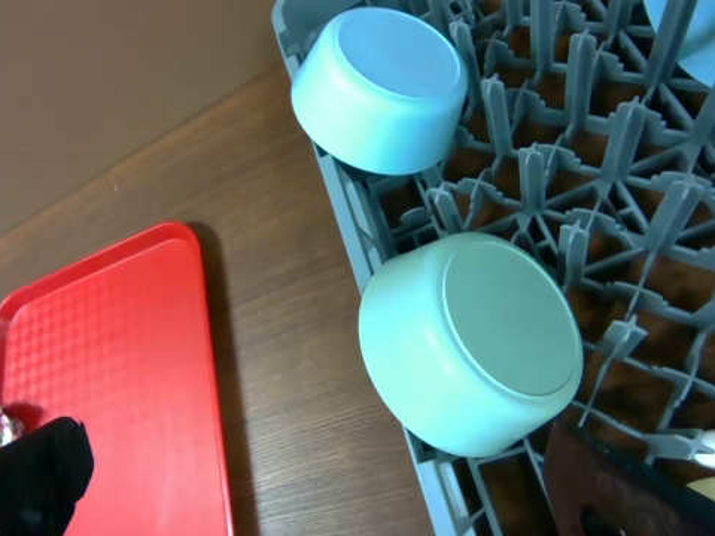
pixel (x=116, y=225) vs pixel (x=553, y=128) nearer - pixel (x=553, y=128)
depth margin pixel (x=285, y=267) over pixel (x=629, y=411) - 4.8 inches
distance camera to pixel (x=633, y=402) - 11.6 inches
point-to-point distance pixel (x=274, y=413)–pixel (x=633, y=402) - 9.6 inches
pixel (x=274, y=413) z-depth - 14.9 inches
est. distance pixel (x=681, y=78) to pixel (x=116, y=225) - 20.2 inches
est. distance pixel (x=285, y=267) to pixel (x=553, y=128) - 9.2 inches
